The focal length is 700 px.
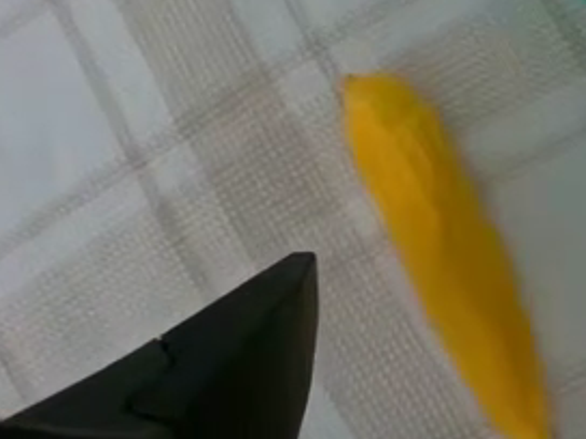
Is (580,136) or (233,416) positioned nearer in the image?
(233,416)

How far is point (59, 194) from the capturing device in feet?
0.42

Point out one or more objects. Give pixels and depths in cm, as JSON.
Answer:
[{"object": "white-green checked cloth", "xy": [72, 91], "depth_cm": 13.1}]

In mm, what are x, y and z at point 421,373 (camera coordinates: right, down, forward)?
(22, 26, 117)

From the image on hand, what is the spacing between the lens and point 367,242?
11.9cm

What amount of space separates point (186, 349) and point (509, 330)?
57 millimetres

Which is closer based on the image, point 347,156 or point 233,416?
point 233,416

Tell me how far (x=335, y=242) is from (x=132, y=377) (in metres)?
0.06

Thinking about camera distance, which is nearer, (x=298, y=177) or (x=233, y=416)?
(x=233, y=416)

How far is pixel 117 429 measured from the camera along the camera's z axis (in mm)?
63

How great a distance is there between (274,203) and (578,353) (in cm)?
5.7

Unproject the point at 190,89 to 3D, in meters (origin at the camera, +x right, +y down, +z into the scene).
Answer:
(-0.018, -0.023, 0.127)

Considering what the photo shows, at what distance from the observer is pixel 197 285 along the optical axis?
0.12m

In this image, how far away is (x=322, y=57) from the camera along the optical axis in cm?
12.2

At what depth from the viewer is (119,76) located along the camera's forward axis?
12.9cm

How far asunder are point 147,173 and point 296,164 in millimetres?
26

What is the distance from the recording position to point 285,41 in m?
0.12

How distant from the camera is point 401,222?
0.371ft
